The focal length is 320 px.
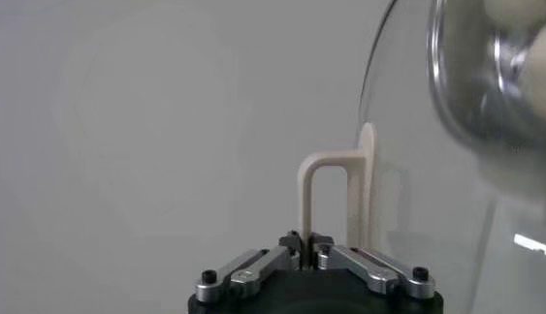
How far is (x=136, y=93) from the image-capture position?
1.723 ft

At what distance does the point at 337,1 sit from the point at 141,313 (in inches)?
24.81

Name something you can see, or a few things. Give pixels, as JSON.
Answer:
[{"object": "glass", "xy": [431, 158]}]

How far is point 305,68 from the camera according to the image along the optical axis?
49.8cm

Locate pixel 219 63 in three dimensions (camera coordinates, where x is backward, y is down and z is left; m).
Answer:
(-0.505, -0.146, 0.083)

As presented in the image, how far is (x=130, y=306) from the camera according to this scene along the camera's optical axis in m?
0.58

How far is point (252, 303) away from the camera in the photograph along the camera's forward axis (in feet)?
0.47

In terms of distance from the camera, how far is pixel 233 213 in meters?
0.54

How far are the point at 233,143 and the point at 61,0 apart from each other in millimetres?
345

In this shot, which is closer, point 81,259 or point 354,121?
point 354,121

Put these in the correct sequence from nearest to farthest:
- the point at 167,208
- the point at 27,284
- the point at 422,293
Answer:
the point at 422,293
the point at 167,208
the point at 27,284

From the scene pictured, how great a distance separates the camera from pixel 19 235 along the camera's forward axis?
1.927ft

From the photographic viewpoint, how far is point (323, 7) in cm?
48.3

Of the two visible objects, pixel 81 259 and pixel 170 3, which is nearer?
pixel 170 3

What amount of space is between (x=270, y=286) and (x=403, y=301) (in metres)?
0.06

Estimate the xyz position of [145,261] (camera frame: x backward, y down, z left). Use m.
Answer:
(-0.563, 0.183, 0.222)

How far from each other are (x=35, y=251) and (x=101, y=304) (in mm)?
152

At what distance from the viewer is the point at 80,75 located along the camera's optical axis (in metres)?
0.53
